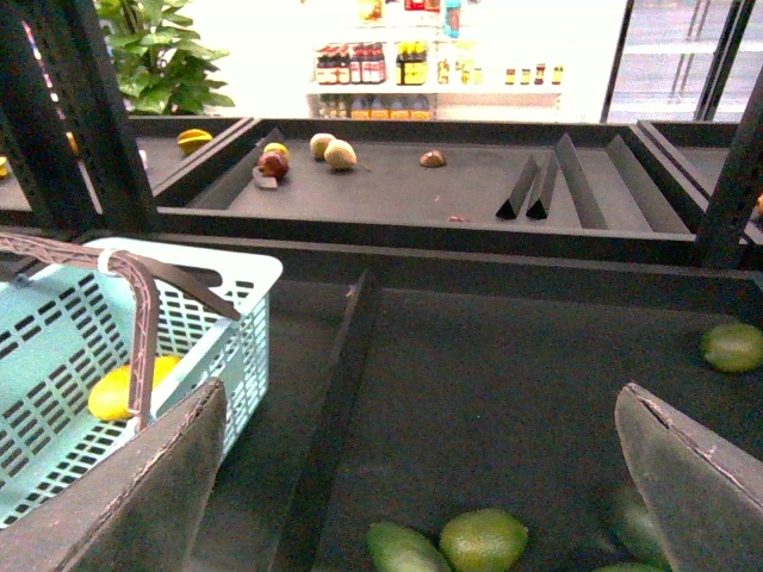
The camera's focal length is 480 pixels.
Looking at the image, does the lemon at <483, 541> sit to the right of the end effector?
yes
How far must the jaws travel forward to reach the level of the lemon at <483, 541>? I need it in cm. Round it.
Something like 18 centimeters.
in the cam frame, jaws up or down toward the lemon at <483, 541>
Shift down.
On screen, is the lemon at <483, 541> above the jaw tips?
No.
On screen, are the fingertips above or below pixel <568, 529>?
In the photo, the fingertips are above pixel <568, 529>.
